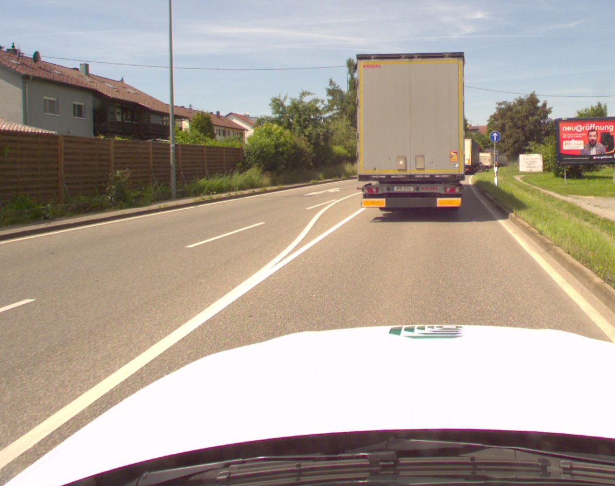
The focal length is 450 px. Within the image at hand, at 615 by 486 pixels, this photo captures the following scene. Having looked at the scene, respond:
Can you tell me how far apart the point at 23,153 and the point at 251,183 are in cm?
1087

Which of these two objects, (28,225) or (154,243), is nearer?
(154,243)

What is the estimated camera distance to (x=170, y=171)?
1782 cm

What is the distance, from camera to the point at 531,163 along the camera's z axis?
41413mm

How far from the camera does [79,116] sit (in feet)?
135

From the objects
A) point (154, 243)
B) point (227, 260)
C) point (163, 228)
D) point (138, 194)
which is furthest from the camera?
point (138, 194)

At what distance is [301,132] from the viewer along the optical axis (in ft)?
104

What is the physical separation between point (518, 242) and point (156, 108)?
45369 mm

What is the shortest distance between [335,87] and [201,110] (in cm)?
1905

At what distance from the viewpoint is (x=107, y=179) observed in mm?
15438

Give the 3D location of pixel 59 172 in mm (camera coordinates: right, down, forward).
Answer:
(-6267, -1969, 13753)

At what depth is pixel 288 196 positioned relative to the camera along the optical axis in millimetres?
19510

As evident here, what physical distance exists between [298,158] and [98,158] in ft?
50.5

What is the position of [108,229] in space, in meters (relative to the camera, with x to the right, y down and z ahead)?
(-4.23, -0.42, 11.66)

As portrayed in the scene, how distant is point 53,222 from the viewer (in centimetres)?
1249

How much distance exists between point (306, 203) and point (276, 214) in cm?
296

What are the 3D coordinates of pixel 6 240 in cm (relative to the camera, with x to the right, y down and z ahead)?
(-561, -20, 1067)

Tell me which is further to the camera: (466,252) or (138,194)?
(138,194)

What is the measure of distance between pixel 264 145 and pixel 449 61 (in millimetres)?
15947

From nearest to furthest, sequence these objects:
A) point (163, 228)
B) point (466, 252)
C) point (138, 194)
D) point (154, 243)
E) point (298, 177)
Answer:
point (466, 252), point (154, 243), point (163, 228), point (138, 194), point (298, 177)

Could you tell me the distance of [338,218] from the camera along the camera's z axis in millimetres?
11637

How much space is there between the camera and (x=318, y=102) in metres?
32.4

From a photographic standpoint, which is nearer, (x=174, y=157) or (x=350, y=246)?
(x=350, y=246)
